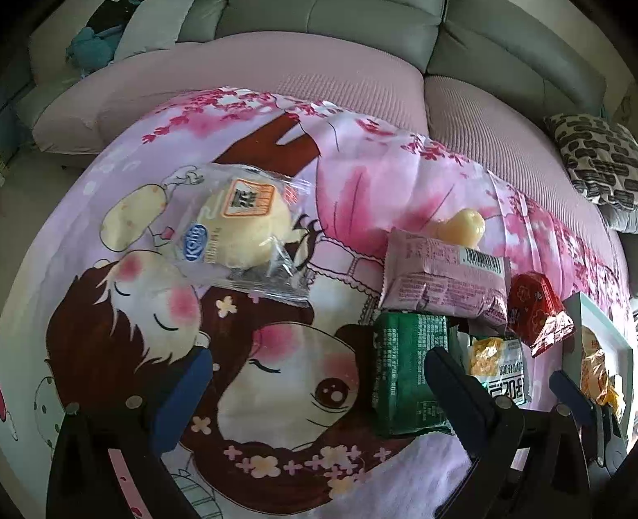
From the camera, how far is the surface at (421, 361)?
A) 0.122 m B) 0.222 m

A) 0.122 m

Range to the surface at (175, 119)?
A) 0.232 m B) 0.131 m

A) 0.232 m

the depth at the surface at (330, 211)?
A) 0.185 m B) 0.090 m C) 0.044 m

A) 0.185 m

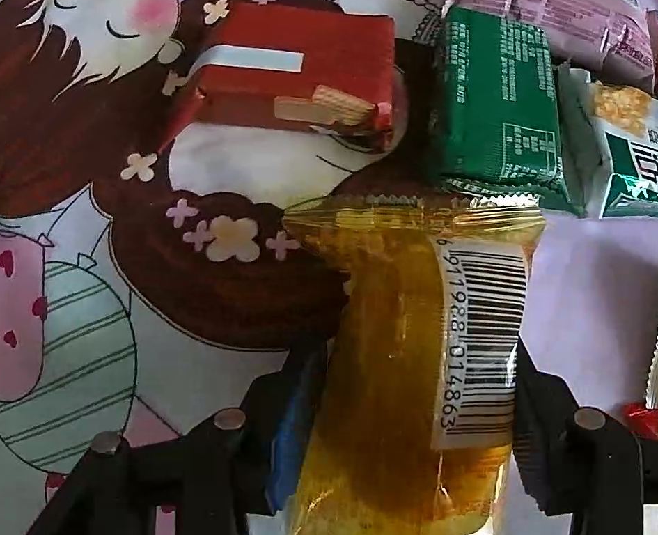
From the camera, how far is the surface at (453, 402)?
A) 0.823 m B) 0.185 m C) 0.087 m D) 0.390 m

C) 0.087 m

Range to the surface at (142, 275)?
A) 0.076 m B) 0.045 m C) 0.127 m

C) 0.127 m

the depth at the surface at (210, 150)?
A) 0.139 m B) 0.240 m

A) 0.139 m

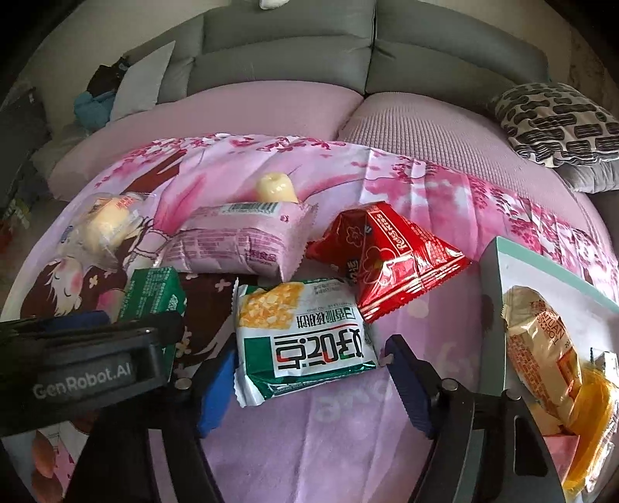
From the camera, how far is the surface at (165, 201)?
A) 0.398 m B) 0.195 m C) 0.279 m

B) 0.195 m

Range to the surface at (479, 276)?
A) 0.103 m B) 0.150 m

B) 0.150 m

the depth at the surface at (282, 97)?
A) 1.004 m B) 0.221 m C) 0.471 m

C) 0.471 m

